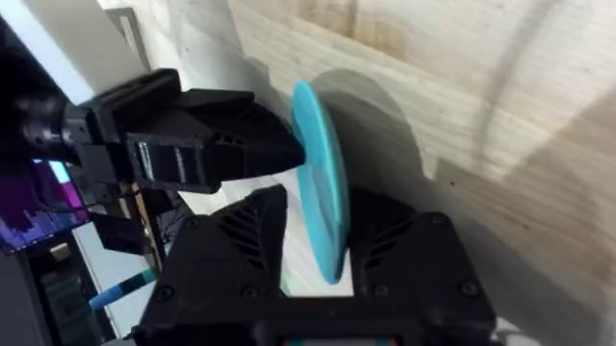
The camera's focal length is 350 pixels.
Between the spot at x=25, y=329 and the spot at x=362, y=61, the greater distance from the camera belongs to the spot at x=25, y=329.
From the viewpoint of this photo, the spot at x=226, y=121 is 24 centimeters away.
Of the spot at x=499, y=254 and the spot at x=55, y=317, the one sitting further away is the spot at x=55, y=317.
